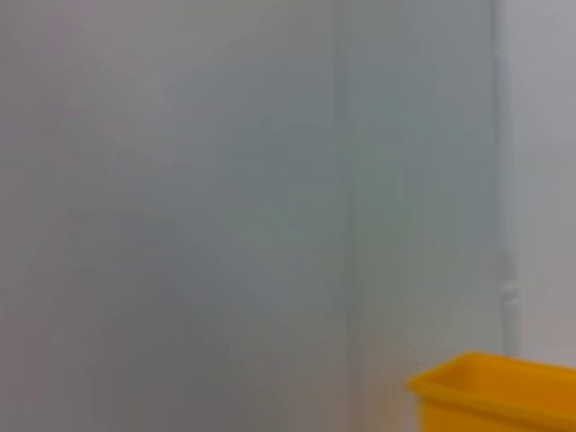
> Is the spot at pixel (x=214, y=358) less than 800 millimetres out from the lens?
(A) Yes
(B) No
(A)
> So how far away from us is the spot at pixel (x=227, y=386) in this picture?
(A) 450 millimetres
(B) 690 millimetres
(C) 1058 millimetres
(A)
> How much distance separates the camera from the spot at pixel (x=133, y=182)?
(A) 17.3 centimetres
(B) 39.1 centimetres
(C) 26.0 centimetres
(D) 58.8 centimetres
(B)
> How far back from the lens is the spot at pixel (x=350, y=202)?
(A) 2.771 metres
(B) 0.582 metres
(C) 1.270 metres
(B)
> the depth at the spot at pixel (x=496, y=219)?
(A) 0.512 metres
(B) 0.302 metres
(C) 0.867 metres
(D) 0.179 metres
(C)
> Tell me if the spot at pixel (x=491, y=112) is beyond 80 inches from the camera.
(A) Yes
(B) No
(B)
